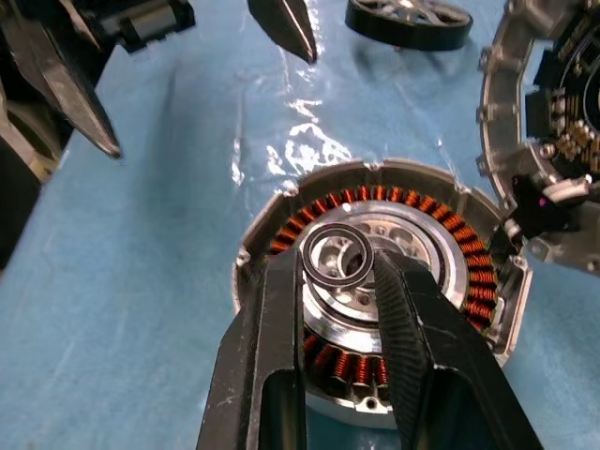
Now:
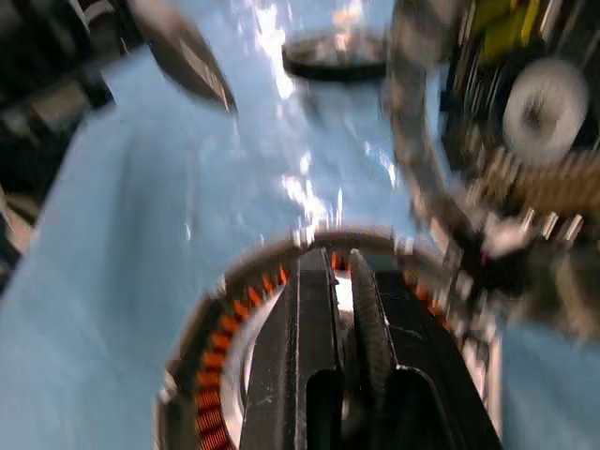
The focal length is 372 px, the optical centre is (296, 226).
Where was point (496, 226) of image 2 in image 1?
[557, 182]
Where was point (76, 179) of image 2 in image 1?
[116, 89]
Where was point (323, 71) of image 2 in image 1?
[384, 25]
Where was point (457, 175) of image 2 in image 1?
[531, 139]
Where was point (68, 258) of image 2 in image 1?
[114, 163]
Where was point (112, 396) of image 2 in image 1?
[165, 287]
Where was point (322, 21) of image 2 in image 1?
out of view
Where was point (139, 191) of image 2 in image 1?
[185, 111]
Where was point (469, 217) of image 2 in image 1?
[533, 173]
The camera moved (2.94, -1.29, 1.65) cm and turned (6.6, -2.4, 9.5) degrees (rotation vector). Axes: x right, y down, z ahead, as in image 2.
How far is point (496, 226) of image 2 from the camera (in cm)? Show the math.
In image 1: (557, 182)
Lens distortion: small
Without the rotation = (557, 182) rotated by (-6.6, 2.4, -9.5) degrees = (569, 180)
Disparity in x = 569 − 496 = 73 px
Pixels from centre = 569 − 296 = 273 px
Depth = (focal length × move right − pixels from centre × move ahead) / disparity = (372 × 2.94 − 273 × 1.65) / 73 = (1093.68 − 450.45) / 73 = 643.23 / 73 = 8.8 cm
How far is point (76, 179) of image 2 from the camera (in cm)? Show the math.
In image 1: (116, 89)
Lens distortion: small
Without the rotation = (116, 89) rotated by (-6.6, 2.4, -9.5) degrees = (124, 166)
Disparity in x = 124 − 76 = 48 px
Pixels from centre = 124 − 296 = -172 px
Depth = (focal length × move right − pixels from centre × move ahead) / disparity = (372 × 2.94 − (-172) × 1.65) / 48 = (1093.68 − (-283.8)) / 48 = 1377.48 / 48 = 28.7 cm
